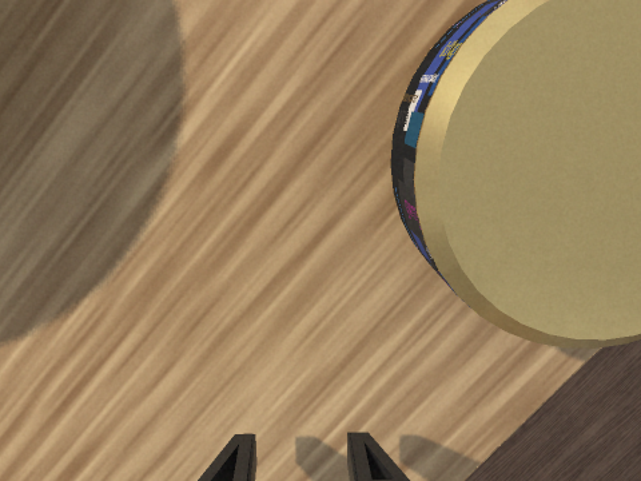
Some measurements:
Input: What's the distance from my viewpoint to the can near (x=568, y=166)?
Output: 12.7 cm
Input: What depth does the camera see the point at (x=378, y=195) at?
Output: 16.2 cm
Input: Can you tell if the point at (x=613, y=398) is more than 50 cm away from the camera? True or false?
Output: true
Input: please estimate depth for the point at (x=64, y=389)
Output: 16.9 cm
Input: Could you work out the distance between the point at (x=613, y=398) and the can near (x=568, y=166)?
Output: 104.1 cm
